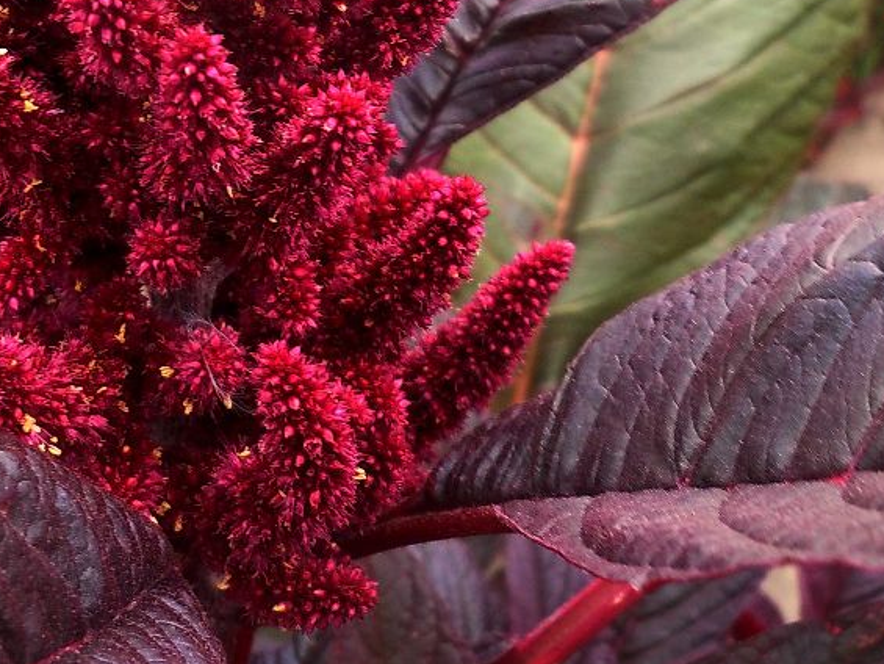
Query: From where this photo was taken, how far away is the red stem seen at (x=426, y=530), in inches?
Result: 15.3 in
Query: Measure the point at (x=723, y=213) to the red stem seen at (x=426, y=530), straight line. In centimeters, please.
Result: 16.1 cm
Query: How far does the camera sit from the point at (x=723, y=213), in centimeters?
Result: 52.7 cm
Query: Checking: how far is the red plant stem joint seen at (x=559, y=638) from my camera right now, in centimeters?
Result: 43.5 cm
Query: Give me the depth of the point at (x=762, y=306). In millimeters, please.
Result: 350 mm
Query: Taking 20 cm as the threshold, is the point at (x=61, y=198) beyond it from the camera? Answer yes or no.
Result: yes
